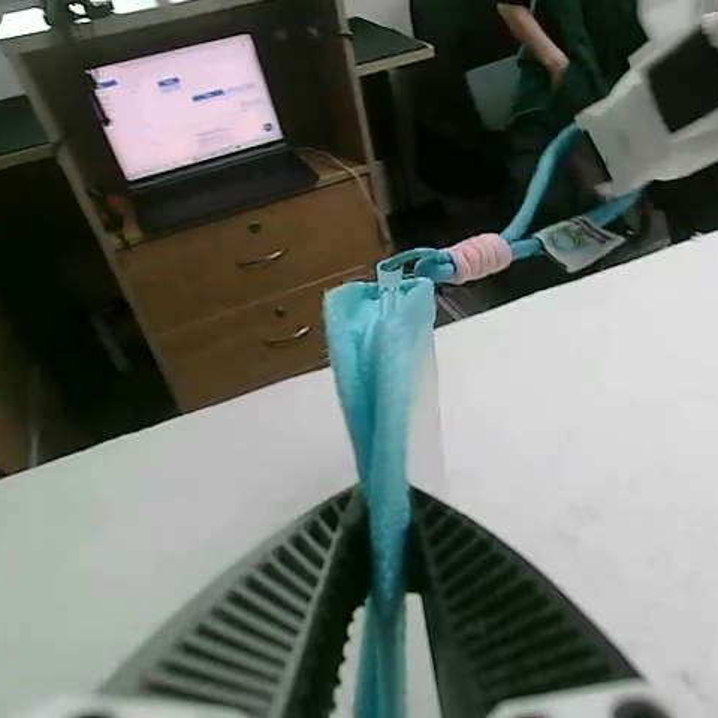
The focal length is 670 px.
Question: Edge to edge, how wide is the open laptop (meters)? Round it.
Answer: 0.3 metres

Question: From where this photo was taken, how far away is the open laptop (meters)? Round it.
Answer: 1.3 metres

